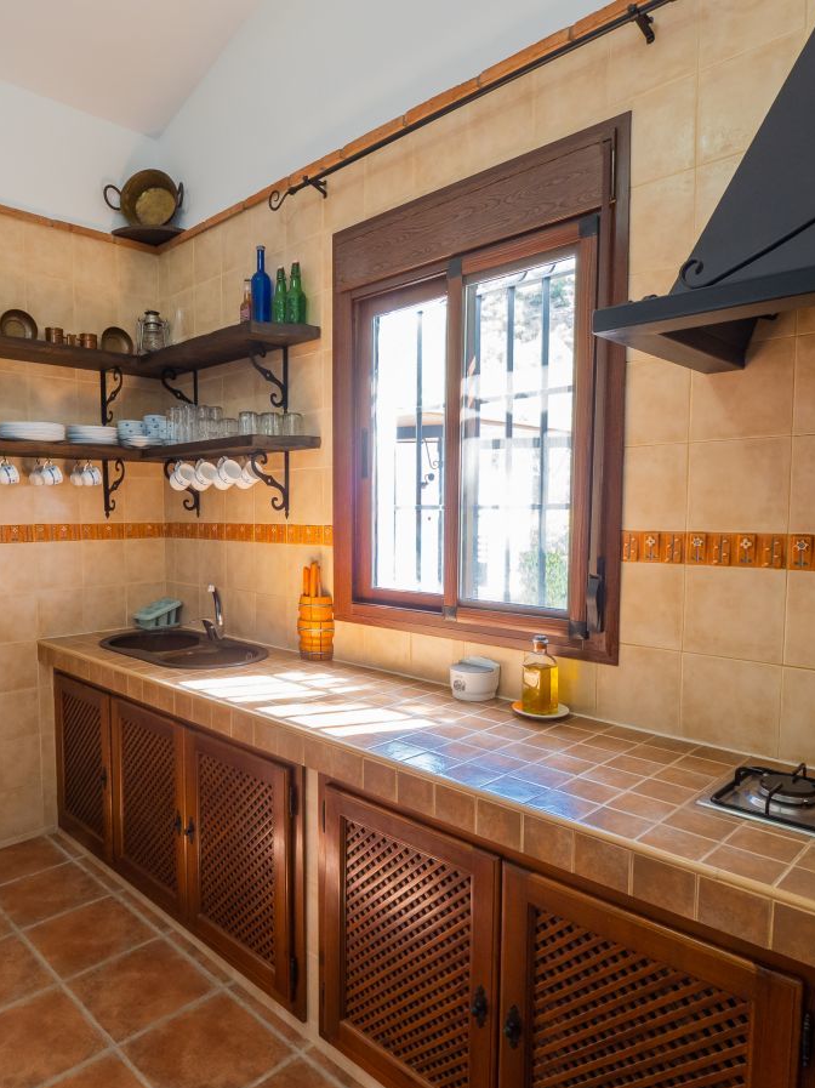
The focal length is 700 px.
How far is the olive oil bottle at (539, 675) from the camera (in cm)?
184.0
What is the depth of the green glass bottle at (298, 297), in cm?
262.1
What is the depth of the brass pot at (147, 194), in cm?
319.1
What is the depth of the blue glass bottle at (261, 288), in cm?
267.8
